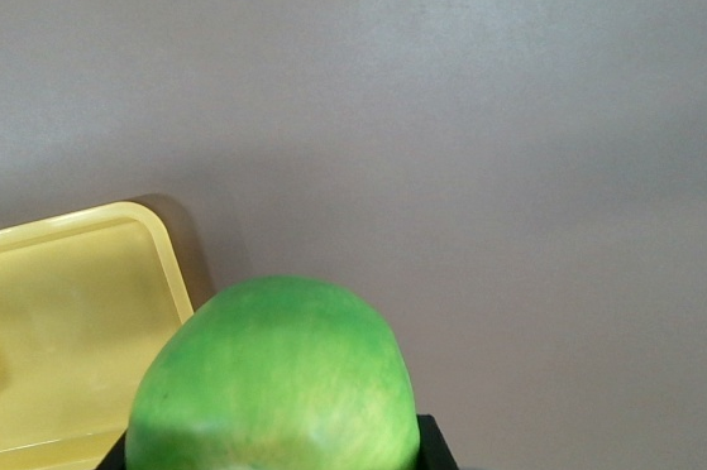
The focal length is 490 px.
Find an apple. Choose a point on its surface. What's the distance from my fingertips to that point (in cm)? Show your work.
Where the fingertips would meet: at (284, 431), depth: about 16.4 cm
Apple: at (272, 441), depth: about 10.6 cm
Forward = object depth - fingertip depth = 10.6 - 16.4 = -5.8 cm
Right of the fingertips: about 0.1 cm
Down from the fingertips: about -1.9 cm
Total distance = sqrt(forward^2 + right^2 + down^2) = sqrt((-5.8)^2 + 0.1^2 + (-1.9)^2) = 6.1 cm
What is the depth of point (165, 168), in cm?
44.1
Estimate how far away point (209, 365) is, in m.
0.114
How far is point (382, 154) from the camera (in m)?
0.435
